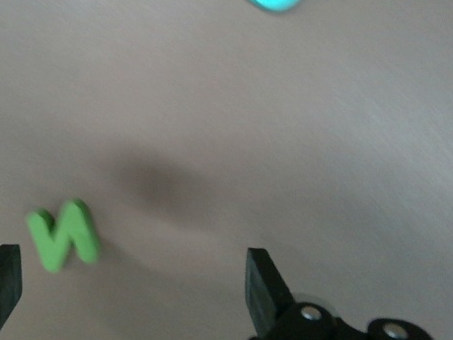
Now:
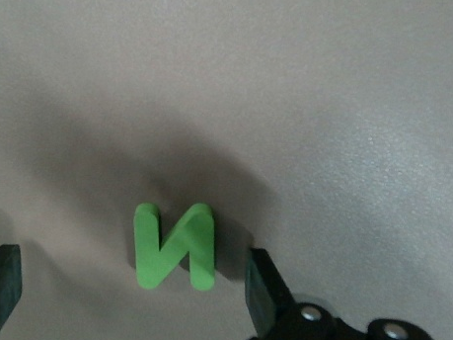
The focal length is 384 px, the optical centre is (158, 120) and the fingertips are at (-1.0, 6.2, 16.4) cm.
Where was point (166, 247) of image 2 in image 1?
[58, 237]
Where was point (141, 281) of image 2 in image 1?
[48, 267]
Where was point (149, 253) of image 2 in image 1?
[47, 244]
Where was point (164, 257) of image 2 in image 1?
[58, 245]
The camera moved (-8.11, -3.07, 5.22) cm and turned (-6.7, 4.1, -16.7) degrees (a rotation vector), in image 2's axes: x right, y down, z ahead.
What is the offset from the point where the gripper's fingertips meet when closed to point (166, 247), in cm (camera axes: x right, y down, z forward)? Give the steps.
Match in image 1: (58, 237)
Lens distortion: small
Corrected for the turn = (58, 237) rotated by (6.7, -4.1, 16.7) degrees = (8, 155)
Parallax in x = 8 - 166 = -158 px
Pixels from centre = 8 - 158 = -150 px
Depth = (focal length × move right - pixels from centre × move ahead) / parallax = (384 × (-8.11) - (-150) × 5.22) / (-158) = (-3114.24 - (-783)) / (-158) = -2331.24 / (-158) = 14.8 cm
Right of the camera = (x - centre x) × depth / focal length = (166 - 158) × 14.8 / 384 = 0.3 cm
Down from the camera = (y - centre y) × depth / focal length = (247 - 120) × 14.8 / 384 = 4.9 cm
Offset = (right, down, depth) - fingertips = (0.3, 4.9, 14.8) - (-1.0, 6.2, 16.4) = (1.3, -1.3, -1.6) cm
Is that point where the fingertips would close? maybe
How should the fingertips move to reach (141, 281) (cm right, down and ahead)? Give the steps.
Match in image 1: (48, 267)
Lens distortion: small
Corrected for the turn = (48, 267) rotated by (6.7, -4.1, 16.7) degrees = (-9, 180)
Parallax in x = -9 - 141 = -150 px
Pixels from centre = -9 - 158 = -167 px
Depth = (focal length × move right - pixels from centre × move ahead) / parallax = (384 × (-8.11) - (-167) × 5.22) / (-150) = (-3114.24 - (-871.74)) / (-150) = -2242.5 / (-150) = 14.9 cm
Right of the camera = (x - centre x) × depth / focal length = (141 - 158) × 14.9 / 384 = -0.7 cm
Down from the camera = (y - centre y) × depth / focal length = (281 - 120) × 14.9 / 384 = 6.2 cm
Offset = (right, down, depth) - fingertips = (-0.7, 6.2, 14.9) - (-1.0, 6.2, 16.4) = (0.3, 0.0, -1.5) cm
Is that point where the fingertips would close? yes
